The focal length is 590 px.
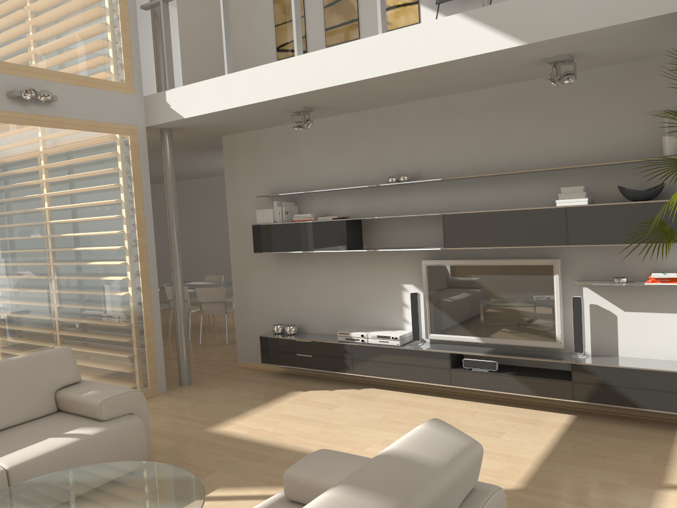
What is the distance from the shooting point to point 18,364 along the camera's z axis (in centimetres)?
401

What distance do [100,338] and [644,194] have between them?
4.73 meters

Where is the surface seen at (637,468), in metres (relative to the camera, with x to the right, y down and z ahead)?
(1.87, 1.34, 3.66)

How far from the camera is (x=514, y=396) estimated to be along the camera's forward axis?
5086mm

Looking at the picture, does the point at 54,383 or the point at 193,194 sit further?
the point at 193,194

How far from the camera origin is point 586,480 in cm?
355

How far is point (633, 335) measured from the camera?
4.52 m

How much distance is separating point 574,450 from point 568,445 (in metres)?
0.08

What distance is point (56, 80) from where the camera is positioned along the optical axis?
5119 millimetres

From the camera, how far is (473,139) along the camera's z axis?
201 inches

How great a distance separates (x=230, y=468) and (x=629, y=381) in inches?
116

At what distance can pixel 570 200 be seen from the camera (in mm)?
4454

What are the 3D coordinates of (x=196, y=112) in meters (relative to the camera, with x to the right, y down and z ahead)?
(-1.32, -1.32, 5.46)

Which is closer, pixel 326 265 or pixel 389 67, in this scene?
pixel 389 67

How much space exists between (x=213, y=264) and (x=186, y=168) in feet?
9.39

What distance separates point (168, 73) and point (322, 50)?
1894mm

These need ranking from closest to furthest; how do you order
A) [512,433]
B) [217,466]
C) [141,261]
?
[217,466] → [512,433] → [141,261]

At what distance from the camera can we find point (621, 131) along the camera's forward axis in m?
4.45

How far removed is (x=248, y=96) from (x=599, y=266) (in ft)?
10.6

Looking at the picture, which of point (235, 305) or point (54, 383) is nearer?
point (54, 383)

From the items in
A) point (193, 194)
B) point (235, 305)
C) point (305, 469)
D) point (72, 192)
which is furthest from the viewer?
point (193, 194)

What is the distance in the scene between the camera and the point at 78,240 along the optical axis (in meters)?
5.27

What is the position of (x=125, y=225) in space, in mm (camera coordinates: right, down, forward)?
(-2057, -278, 5675)
